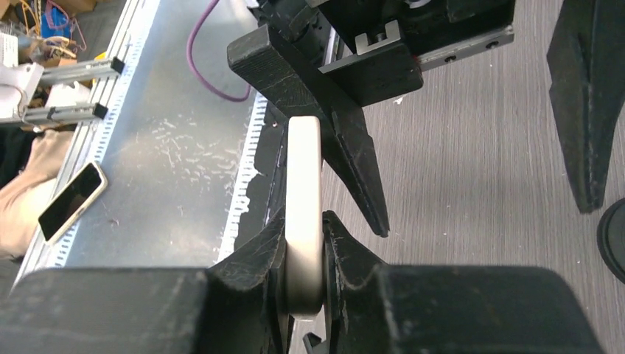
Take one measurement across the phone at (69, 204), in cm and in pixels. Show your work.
True size: about 17.3 cm
Edges: (43, 233), (101, 170)
Apparent size = sqrt((101 - 43)^2 + (233 - 170)^2) = 86 px
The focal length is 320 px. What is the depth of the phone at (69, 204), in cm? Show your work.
Depth = focal length * true size / apparent size = 320 * 17.3 / 86 = 64.4 cm
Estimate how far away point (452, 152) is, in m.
0.41
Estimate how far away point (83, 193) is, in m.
0.62
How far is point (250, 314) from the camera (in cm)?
5.1
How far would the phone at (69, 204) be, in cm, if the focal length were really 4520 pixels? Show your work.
Depth = focal length * true size / apparent size = 4520 * 17.3 / 86 = 909.3 cm
